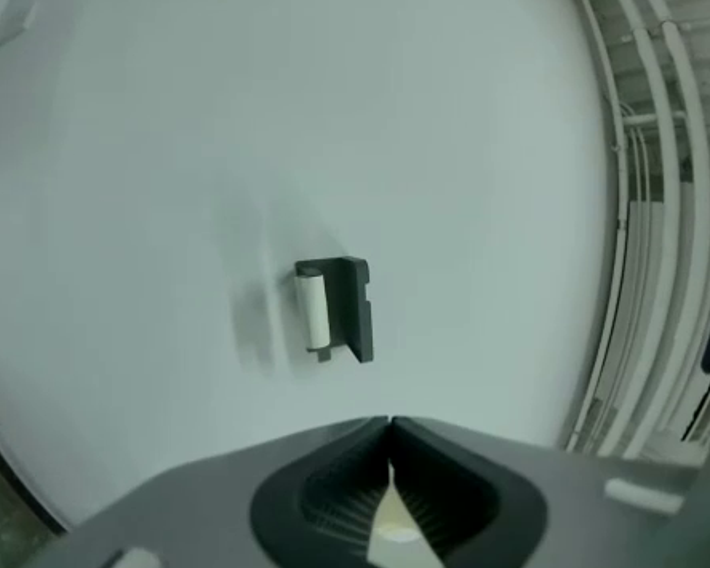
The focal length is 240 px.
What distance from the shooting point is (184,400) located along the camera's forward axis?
0.36 m

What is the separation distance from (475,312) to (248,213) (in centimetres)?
51.6

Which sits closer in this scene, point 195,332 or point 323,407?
point 195,332

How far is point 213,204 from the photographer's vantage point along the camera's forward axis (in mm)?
349

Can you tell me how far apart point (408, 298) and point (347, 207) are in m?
0.21

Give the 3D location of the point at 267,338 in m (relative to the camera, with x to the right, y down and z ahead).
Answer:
(-0.149, 0.091, 0.398)

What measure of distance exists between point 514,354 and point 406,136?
64.8cm

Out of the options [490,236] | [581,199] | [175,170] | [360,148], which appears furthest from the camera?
[581,199]

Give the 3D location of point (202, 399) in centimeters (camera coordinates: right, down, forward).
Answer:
(-27.5, 19.9, 37.0)

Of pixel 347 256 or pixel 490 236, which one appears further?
pixel 490 236

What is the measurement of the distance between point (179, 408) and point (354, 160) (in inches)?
21.21

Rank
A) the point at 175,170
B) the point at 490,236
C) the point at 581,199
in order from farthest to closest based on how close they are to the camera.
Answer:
the point at 581,199 > the point at 490,236 > the point at 175,170

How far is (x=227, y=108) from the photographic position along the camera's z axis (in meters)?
0.33

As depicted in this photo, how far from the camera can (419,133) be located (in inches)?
16.98

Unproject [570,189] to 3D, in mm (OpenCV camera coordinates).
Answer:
(734, -344, 623)

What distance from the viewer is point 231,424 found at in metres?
0.39

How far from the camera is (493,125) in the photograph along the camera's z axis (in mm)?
487

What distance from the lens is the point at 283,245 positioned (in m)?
0.39

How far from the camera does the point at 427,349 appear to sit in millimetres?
496

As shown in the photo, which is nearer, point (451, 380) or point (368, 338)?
point (368, 338)

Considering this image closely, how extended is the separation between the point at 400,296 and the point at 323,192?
9.33 inches

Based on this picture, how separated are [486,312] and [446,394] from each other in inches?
8.98

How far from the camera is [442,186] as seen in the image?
0.46 metres
